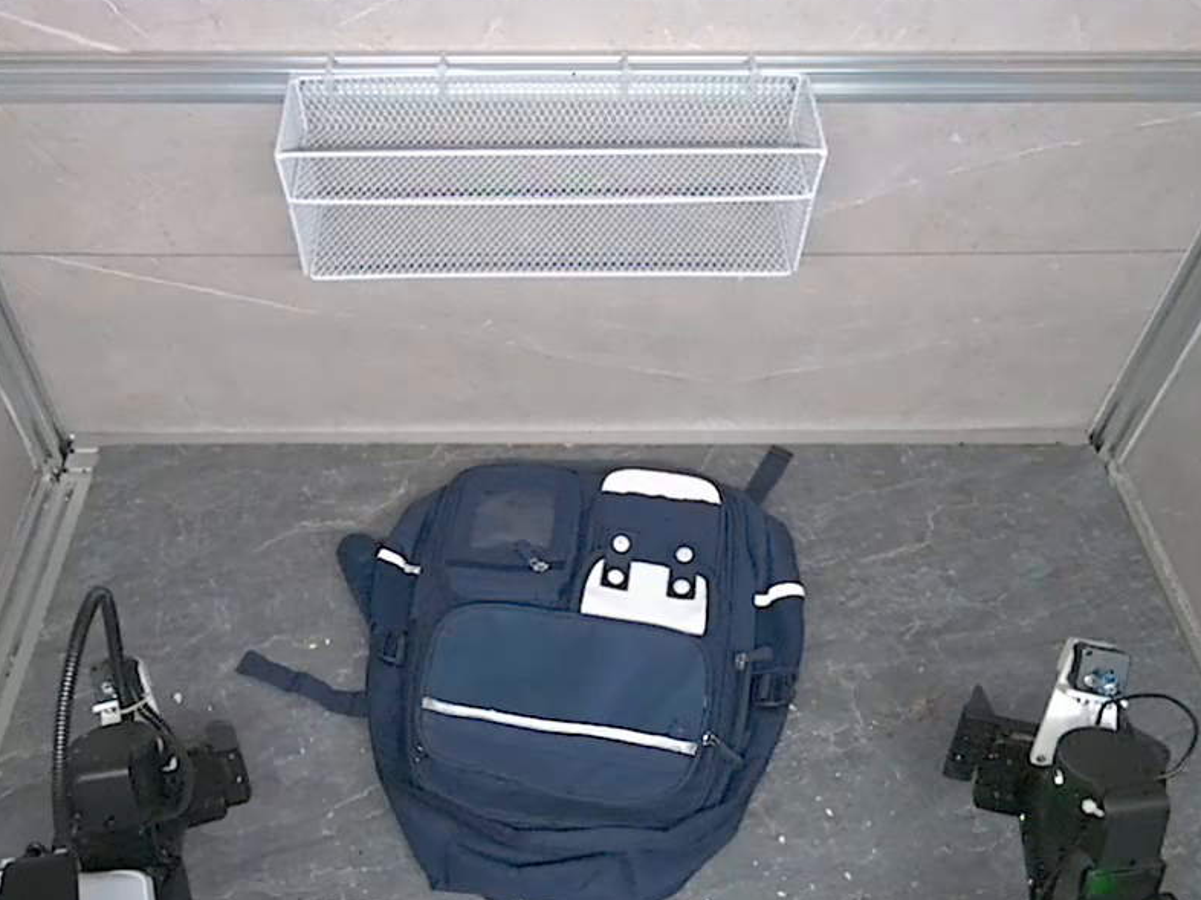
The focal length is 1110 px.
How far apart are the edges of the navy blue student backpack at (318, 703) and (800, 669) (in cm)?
43.6
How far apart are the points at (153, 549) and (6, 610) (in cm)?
16.7
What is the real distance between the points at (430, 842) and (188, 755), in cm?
20.3
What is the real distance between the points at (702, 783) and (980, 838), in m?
0.24
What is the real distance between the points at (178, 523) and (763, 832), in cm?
65.8
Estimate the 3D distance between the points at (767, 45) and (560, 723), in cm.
58.7
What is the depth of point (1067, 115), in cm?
98.1
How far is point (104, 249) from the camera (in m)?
1.08
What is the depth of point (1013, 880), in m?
0.92
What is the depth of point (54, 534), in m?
1.19
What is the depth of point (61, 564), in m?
1.13
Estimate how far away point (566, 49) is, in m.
0.93
